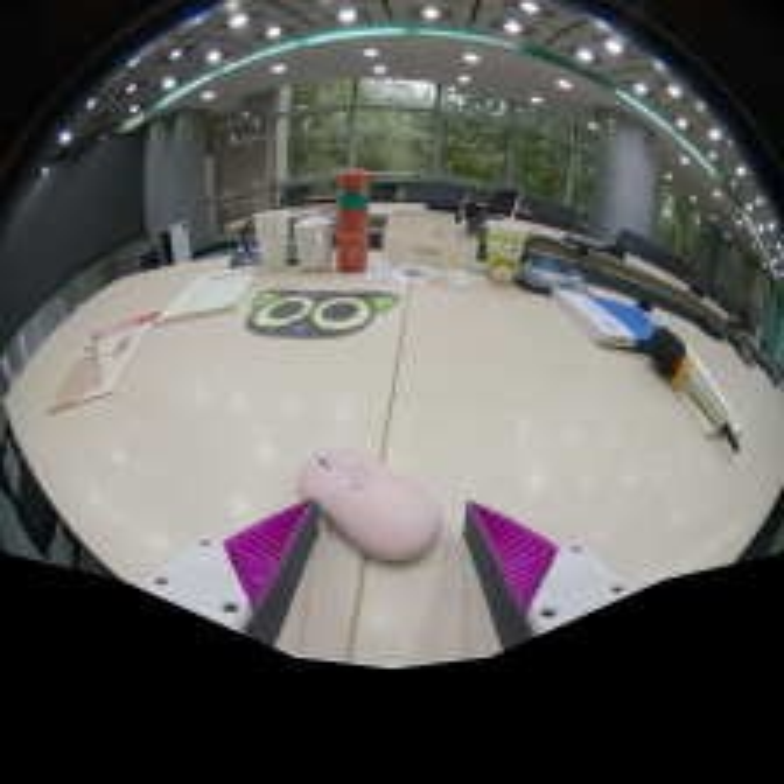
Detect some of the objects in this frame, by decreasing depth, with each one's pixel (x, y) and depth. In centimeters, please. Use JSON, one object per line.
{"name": "beige box", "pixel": [411, 236], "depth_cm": 67.4}
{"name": "sticker sheet", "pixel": [379, 271], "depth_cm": 60.5}
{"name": "white cup", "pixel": [313, 236], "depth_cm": 54.7}
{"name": "white cup", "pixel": [271, 229], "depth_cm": 53.9}
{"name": "white notebook", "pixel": [211, 292], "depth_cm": 50.7}
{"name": "green and white cup", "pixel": [505, 239], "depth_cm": 50.4}
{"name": "red bottle", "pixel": [351, 190], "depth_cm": 49.3}
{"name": "black cat-face mat", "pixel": [278, 313], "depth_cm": 44.1}
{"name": "blue and white box", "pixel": [610, 323], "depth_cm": 43.6}
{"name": "pink computer mouse", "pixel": [383, 512], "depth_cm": 17.6}

